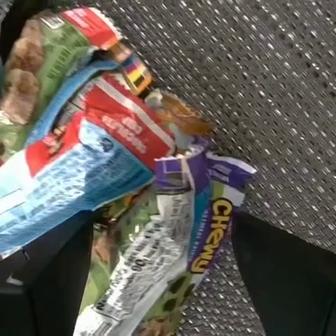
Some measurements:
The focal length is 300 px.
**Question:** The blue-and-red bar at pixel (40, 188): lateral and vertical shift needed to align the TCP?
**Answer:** left: 4.4 cm / up: 1.2 cm

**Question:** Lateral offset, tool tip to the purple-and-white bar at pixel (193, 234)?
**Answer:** right: 0.9 cm

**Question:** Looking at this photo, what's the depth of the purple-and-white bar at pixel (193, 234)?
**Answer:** approximately 9.7 cm

